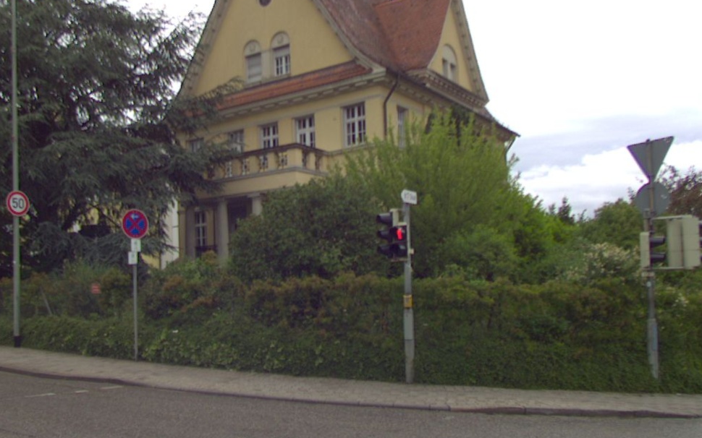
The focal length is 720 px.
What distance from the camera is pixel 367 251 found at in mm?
14611

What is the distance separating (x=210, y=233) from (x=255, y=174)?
16.6ft

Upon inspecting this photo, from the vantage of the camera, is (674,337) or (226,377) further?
(674,337)

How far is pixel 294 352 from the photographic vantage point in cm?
1292

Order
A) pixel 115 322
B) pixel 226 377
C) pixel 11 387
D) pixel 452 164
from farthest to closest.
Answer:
pixel 452 164, pixel 115 322, pixel 226 377, pixel 11 387

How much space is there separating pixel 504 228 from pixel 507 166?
1451 millimetres

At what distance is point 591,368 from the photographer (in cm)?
1277

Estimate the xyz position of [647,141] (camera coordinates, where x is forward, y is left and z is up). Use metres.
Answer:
(13.79, -5.14, 1.30)

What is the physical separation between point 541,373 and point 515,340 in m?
0.66

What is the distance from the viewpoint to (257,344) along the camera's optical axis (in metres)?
13.2

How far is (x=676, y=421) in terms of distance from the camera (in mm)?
10271

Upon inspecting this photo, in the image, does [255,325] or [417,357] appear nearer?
[417,357]

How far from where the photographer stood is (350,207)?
49.6 ft

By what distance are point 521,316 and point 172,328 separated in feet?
21.8

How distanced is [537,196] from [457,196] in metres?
7.36

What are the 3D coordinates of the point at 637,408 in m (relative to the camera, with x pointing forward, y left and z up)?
(10.89, -4.06, -2.65)

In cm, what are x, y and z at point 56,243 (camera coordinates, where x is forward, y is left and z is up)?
(2099, 896, -69)

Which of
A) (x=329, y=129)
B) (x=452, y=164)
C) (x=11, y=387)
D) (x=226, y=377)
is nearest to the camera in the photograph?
(x=11, y=387)

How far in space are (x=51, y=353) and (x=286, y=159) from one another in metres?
15.6

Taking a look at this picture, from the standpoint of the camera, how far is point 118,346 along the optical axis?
14424 millimetres

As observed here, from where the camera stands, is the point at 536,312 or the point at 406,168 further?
the point at 406,168

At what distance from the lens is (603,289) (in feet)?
43.1

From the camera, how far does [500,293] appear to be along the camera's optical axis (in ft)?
41.7
